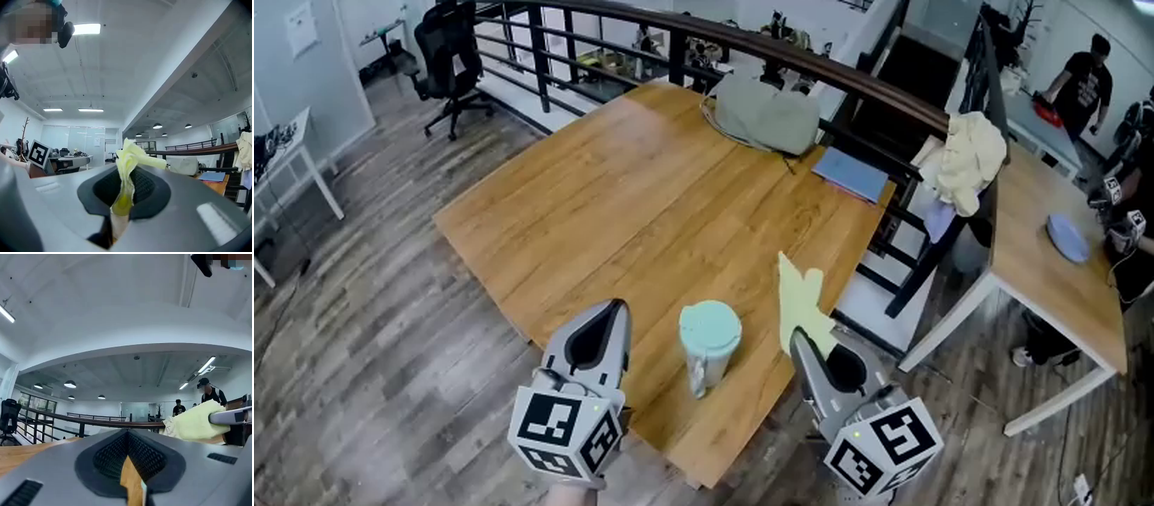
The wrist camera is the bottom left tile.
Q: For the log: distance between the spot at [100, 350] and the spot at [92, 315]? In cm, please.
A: 146.9 cm
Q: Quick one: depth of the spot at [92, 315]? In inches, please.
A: 84.4 in.
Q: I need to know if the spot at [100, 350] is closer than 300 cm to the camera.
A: Yep.
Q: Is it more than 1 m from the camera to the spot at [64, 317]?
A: Yep.
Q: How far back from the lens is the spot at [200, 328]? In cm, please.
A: 135.0 cm, roughly.
